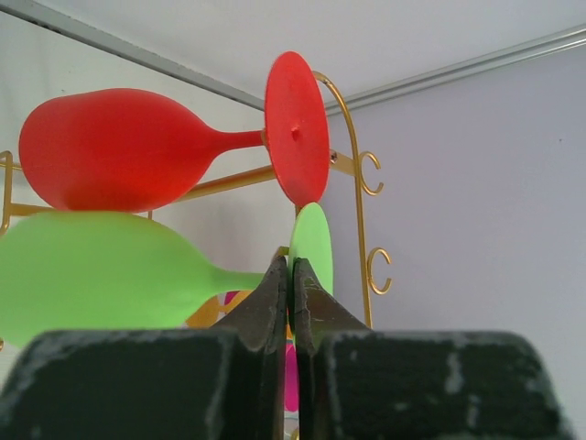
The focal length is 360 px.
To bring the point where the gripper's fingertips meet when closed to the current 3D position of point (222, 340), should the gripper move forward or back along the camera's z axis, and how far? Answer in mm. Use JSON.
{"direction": "back", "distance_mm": 112}

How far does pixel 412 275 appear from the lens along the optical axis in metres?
0.86

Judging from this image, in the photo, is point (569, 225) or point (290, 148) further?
point (569, 225)

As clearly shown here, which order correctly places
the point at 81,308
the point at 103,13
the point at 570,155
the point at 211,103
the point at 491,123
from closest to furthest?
the point at 81,308, the point at 103,13, the point at 211,103, the point at 570,155, the point at 491,123

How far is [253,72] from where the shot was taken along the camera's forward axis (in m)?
0.68

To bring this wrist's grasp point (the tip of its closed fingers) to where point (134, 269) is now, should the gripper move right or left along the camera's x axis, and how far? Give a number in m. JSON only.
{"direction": "left", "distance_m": 0.076}

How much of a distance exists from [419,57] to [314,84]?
2.050 feet

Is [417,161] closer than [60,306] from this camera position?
No

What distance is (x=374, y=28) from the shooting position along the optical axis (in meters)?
0.58

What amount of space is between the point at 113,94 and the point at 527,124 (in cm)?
79.3

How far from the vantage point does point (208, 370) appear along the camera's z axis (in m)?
0.03

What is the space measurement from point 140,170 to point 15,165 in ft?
0.85

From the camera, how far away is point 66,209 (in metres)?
0.22

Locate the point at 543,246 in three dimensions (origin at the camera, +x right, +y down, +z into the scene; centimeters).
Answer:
(51.0, 5.3, 72.6)

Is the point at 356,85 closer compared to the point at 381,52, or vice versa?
the point at 381,52

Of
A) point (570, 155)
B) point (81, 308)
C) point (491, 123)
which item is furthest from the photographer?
point (491, 123)

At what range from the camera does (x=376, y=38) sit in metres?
0.61

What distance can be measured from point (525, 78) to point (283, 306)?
84.5 centimetres

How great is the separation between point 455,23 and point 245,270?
1.856ft

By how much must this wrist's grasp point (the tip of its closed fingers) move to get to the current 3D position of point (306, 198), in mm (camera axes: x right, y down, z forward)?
(7, -30, 29)

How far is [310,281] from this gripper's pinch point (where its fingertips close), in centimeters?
3.8

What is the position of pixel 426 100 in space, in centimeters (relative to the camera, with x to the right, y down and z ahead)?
(30.2, -27.8, 82.2)

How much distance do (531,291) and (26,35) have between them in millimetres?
934

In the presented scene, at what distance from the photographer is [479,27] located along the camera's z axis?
24.39 inches

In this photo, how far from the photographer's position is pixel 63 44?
42.3cm

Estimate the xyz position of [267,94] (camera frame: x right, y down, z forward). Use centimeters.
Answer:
(-1.2, -5.3, 15.1)

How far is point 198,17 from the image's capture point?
48.5 centimetres
